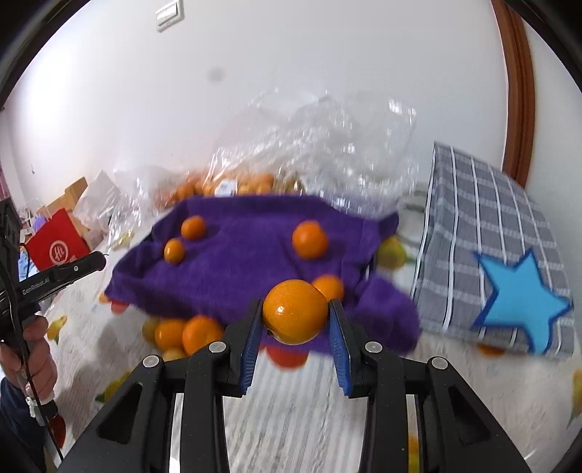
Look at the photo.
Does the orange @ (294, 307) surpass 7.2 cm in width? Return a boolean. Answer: False
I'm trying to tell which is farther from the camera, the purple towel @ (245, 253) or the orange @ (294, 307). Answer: purple towel
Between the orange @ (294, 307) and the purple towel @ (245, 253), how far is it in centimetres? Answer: 19
